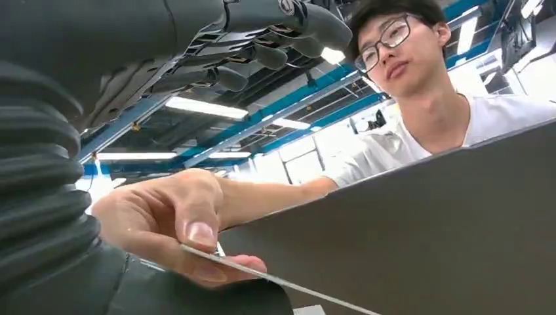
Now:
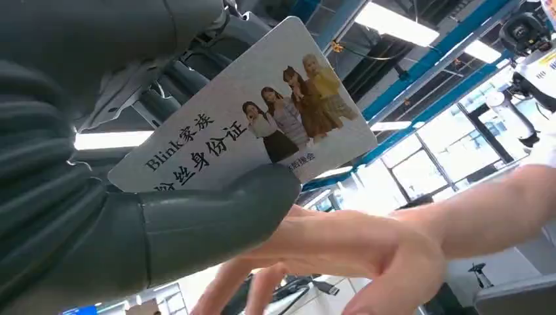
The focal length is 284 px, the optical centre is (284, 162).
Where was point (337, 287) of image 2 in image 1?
hidden
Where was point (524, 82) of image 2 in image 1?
[382, 118]
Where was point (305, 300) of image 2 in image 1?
hidden
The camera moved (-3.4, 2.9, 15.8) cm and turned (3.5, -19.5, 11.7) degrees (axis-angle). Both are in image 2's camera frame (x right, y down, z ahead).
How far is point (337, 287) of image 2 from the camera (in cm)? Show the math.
In image 1: hidden, so can't triangulate
Estimated depth ≈ 46.6 cm
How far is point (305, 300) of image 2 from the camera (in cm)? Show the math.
In image 1: hidden, so can't triangulate
Estimated depth ≈ 43.4 cm
